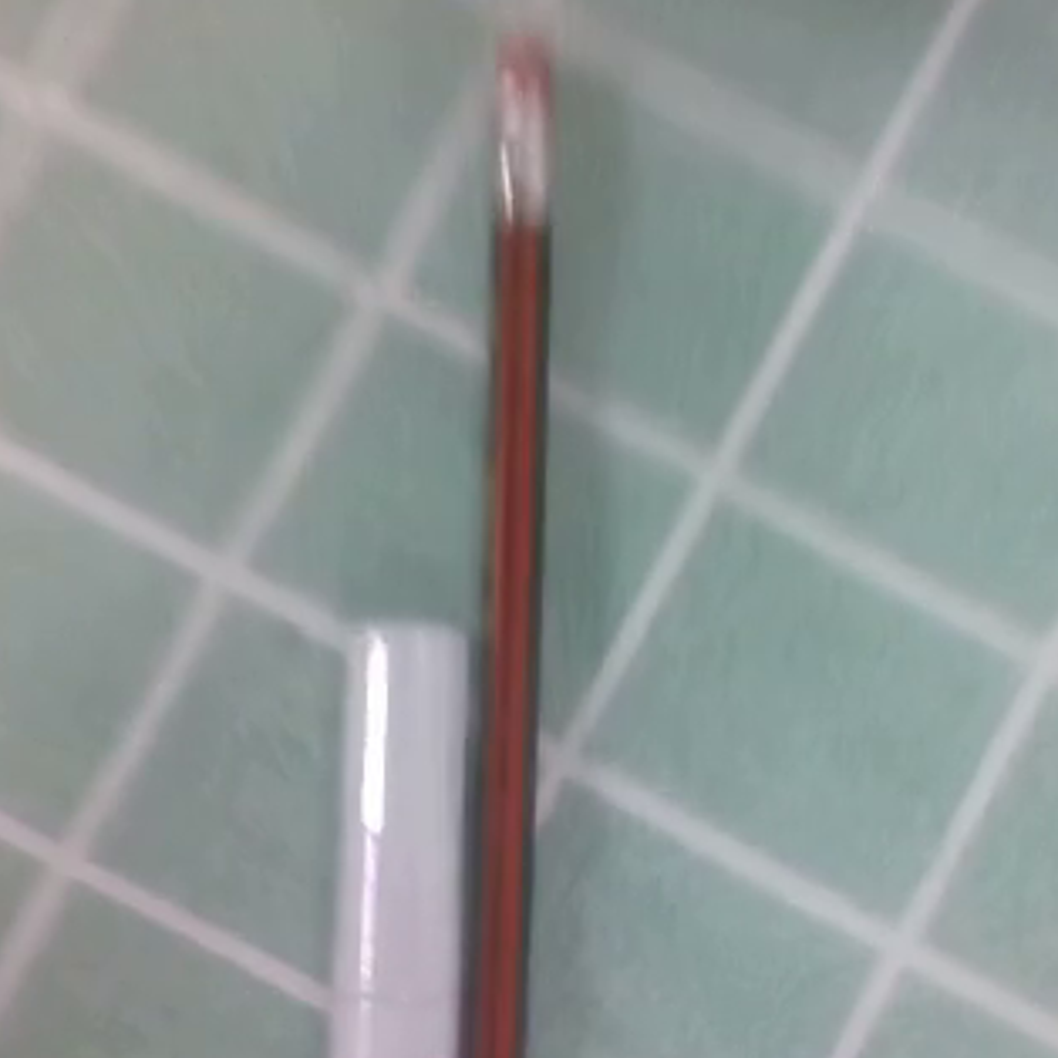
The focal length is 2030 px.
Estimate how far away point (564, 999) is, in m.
0.27
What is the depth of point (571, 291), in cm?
27.6
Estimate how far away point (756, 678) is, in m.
0.27
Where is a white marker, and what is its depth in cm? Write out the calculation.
Location: (409, 685)
Opposite edges: (336, 1002), (457, 1007)
Apparent size = √((457 − 336)² + (1007 − 1002)²) = 121 px
Actual size ≈ 1.7 cm
Distance = focal length × actual size ÷ apparent size = 2030 × 1.7 ÷ 121 = 28.5 cm
